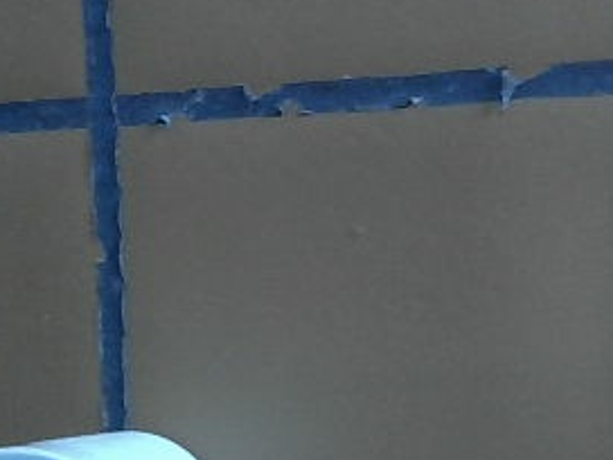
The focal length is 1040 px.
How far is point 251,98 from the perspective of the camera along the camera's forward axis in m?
0.325

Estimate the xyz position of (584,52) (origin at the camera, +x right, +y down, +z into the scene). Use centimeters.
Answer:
(8.0, -5.1, 30.5)

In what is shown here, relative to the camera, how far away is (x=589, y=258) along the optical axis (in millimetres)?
303

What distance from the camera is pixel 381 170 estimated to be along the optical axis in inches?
12.44

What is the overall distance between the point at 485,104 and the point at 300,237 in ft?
0.222

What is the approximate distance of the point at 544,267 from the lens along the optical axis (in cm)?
30.6

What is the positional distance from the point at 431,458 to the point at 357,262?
0.209 feet

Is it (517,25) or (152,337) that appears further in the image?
(152,337)

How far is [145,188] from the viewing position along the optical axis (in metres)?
0.331

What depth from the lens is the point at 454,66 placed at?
0.312m

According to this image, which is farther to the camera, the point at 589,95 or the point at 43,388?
the point at 43,388

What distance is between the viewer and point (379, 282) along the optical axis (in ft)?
1.036

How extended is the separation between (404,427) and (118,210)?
113mm

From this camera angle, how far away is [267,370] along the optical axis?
32.2 cm

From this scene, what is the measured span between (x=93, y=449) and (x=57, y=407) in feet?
0.193

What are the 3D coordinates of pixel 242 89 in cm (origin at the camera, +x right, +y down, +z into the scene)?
(-2.0, -4.3, 32.5)

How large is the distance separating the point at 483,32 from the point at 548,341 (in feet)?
0.304

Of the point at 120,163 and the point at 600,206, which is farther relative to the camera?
the point at 120,163

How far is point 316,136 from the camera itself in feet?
1.051

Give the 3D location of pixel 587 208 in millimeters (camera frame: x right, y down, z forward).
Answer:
(81, -6, 304)

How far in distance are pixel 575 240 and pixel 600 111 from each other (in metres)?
0.037
